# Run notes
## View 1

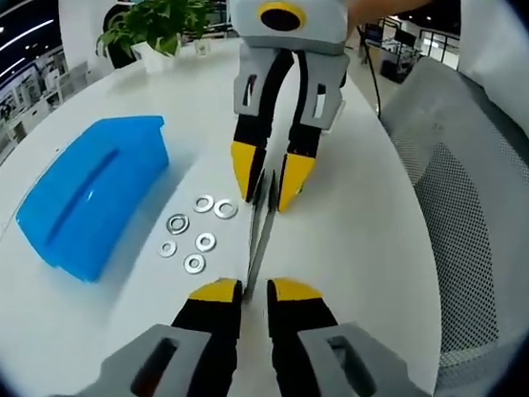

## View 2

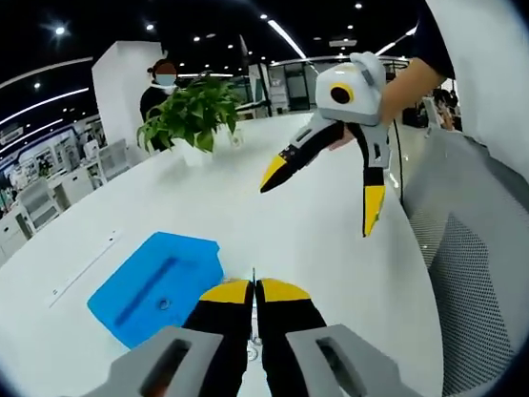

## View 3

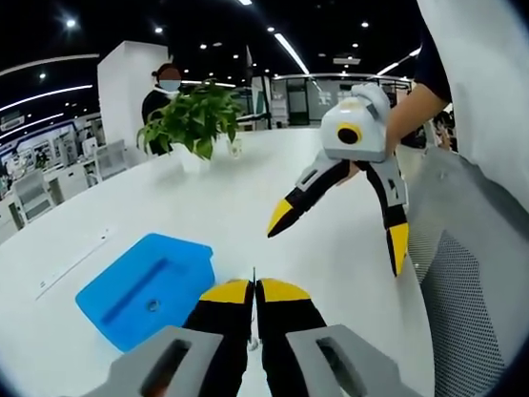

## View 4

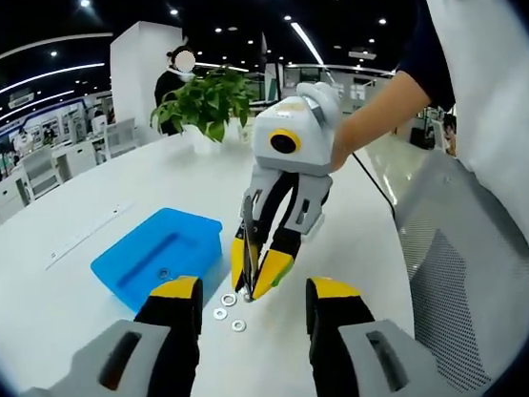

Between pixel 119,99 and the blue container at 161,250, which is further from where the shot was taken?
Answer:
pixel 119,99
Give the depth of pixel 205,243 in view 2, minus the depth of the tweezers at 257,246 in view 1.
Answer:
102 mm
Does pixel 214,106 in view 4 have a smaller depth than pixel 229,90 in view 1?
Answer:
no
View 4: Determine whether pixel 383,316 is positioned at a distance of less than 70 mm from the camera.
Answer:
no
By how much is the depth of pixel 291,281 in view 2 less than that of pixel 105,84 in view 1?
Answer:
303 mm
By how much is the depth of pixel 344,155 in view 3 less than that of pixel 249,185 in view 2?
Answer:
286 mm
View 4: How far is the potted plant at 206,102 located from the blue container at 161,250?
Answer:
around 485 mm
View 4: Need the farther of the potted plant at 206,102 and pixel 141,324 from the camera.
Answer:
the potted plant at 206,102
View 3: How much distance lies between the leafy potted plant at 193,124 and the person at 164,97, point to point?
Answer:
around 976 mm
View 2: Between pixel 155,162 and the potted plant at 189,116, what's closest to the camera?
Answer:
the potted plant at 189,116
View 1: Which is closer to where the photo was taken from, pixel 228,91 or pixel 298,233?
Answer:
pixel 298,233
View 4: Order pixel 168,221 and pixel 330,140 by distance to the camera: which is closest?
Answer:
pixel 330,140
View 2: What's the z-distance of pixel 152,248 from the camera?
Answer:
around 261 mm
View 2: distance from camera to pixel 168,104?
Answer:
around 595 mm
